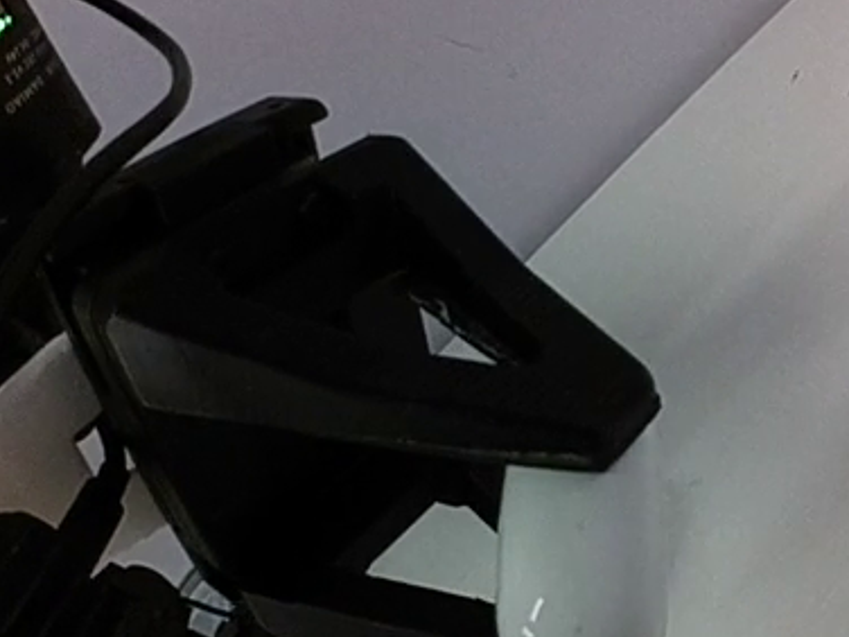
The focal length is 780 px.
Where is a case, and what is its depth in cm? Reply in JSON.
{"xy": [581, 592], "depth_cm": 8.9}
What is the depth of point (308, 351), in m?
0.103
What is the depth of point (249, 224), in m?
0.126
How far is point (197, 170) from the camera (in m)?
0.130
